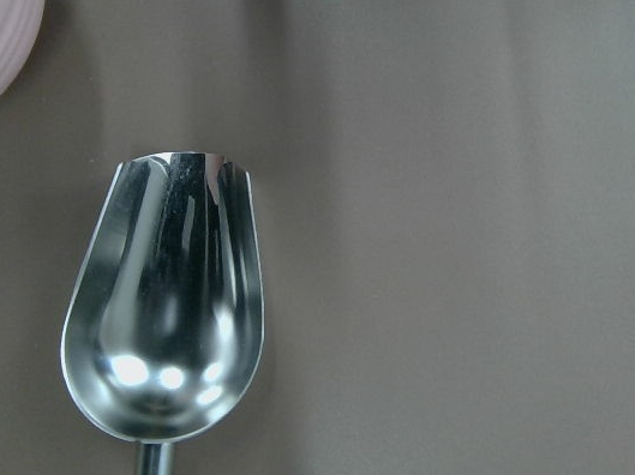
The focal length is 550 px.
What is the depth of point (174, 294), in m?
0.278
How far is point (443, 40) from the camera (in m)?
0.317
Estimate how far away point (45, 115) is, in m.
0.314
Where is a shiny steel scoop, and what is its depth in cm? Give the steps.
Location: (162, 337)
Edge pixels: (66, 319), (262, 319)
Apparent size = 262 - 66 = 196 px
Physical size ~ 9.5 cm
Depth = focal length * physical size / apparent size = 550 * 9.5 / 196 = 26.7 cm
